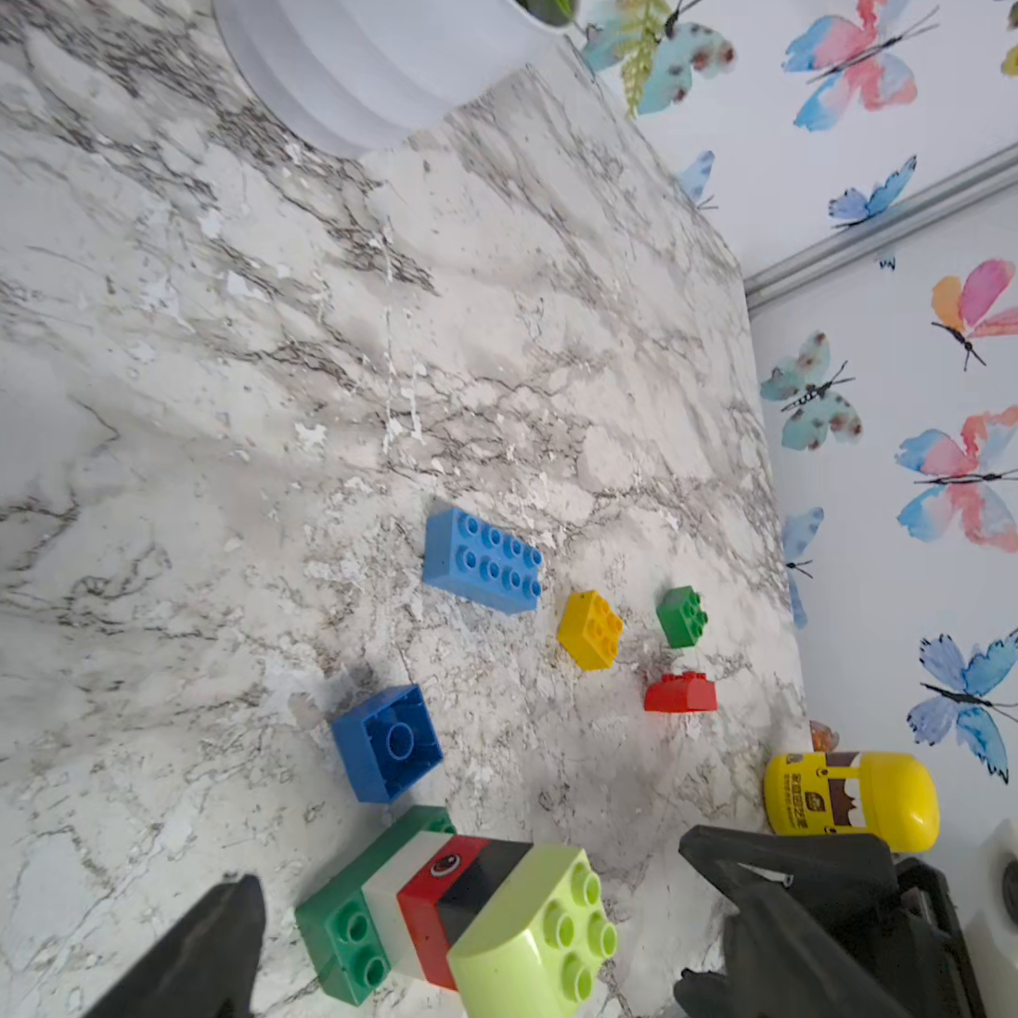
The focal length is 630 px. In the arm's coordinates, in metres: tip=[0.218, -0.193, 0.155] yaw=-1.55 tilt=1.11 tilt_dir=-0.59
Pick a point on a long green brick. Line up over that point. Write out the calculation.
Long green brick: at (336, 921)
Going straight down, the gripper lands at: (117, 856)
Error right in the image ≈ 0.068 m
Error up in the image ≈ -0.021 m
Image right, in the arm's axes = (cos(yaw), sin(yaw)) = (cos(-1.55), sin(-1.55)) = (0.021, -1.000)
Image up, in the arm's axes = (-sin(yaw), cos(yaw)) = (1.000, 0.021)
Move = error right × image right + error up × image up = 0.068 × (0.021, -1.000) + (-0.021) × (1.000, 0.021) = (-0.020, -0.068) m
Goal = tip + move = (0.218, -0.193) + (-0.020, -0.068) = (0.198, -0.261) m
Length of the move = √((-0.020)² + (-0.068)²) = 0.071 m
Lined up before the move (within 0.02 m)? 0.071 ≥ 0.02, so no
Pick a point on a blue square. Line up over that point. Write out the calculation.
Blue square: at (385, 735)
Going straight down, the gripper lands at: (117, 856)
Error right in the image ≈ 0.079 m
Error up in the image ≈ 0.036 m
Image right, in the arm's axes = (cos(yaw), sin(yaw)) = (cos(-1.55), sin(-1.55)) = (0.021, -1.000)
Image up, in the arm's axes = (-sin(yaw), cos(yaw)) = (1.000, 0.021)
Move = error right × image right + error up × image up = 0.079 × (0.021, -1.000) + 0.036 × (1.000, 0.021) = (0.038, -0.078) m
Goal = tip + move = (0.218, -0.193) + (0.038, -0.078) = (0.256, -0.271) m
Length of the move = √(0.038² + (-0.078)²) = 0.087 m
Lined up before the move (within 0.02 m)? 0.087 ≥ 0.02, so no
